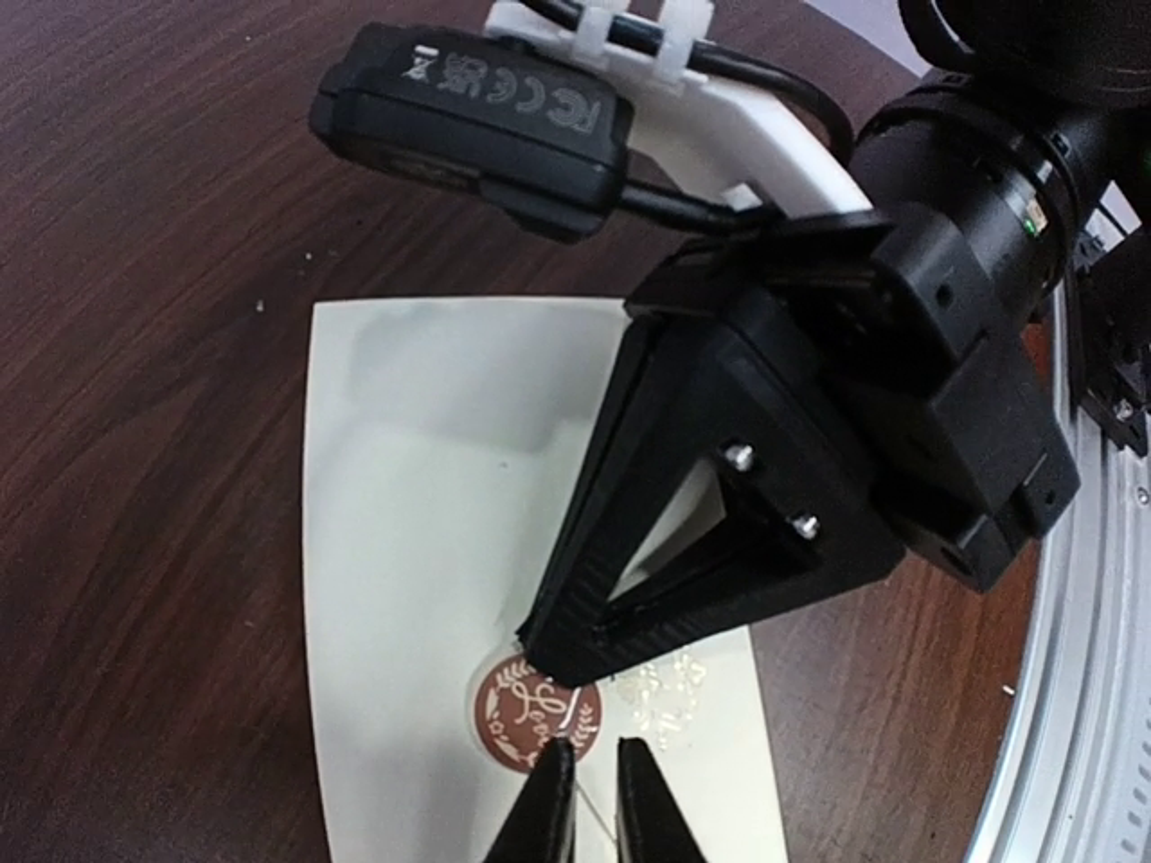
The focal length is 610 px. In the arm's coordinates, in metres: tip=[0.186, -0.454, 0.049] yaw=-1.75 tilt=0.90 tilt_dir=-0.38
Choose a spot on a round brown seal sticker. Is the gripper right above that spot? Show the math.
Round brown seal sticker: pixel (526, 709)
Spot straight below the gripper: (553, 752)
Gap right in the picture ≈ -0.007 m
Gap up in the picture ≈ 0.010 m
Picture right, in the arm's axes = (cos(yaw), sin(yaw)) = (cos(-1.75), sin(-1.75)) = (-0.178, -0.984)
Picture up, in the arm's axes = (-sin(yaw), cos(yaw)) = (0.984, -0.178)
Move = gap right · picture right + gap up · picture up = -0.007 · (-0.178, -0.984) + 0.010 · (0.984, -0.178) = (0.011, 0.005) m
Goal = tip + move = (0.186, -0.454) + (0.011, 0.005) = (0.197, -0.449) m
Distance to move = √(0.011² + 0.005²) = 0.012 m
Lined up (within 0.02 m)? 0.012 < 0.02, so yes
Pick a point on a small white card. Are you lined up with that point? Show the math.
Small white card: pixel (454, 409)
Spot straight below the gripper: (553, 752)
Gap right in the picture ≈ -0.029 m
Gap up in the picture ≈ 0.084 m
Picture right, in the arm's axes = (cos(yaw), sin(yaw)) = (cos(-1.75), sin(-1.75)) = (-0.178, -0.984)
Picture up, in the arm's axes = (-sin(yaw), cos(yaw)) = (0.984, -0.178)
Move = gap right · picture right + gap up · picture up = -0.029 · (-0.178, -0.984) + 0.084 · (0.984, -0.178) = (0.088, 0.014) m
Goal = tip + move = (0.186, -0.454) + (0.088, 0.014) = (0.274, -0.440) m
Distance to move = √(0.088² + 0.014²) = 0.089 m
Lined up (within 0.02 m)? 0.089 ≥ 0.02, so no
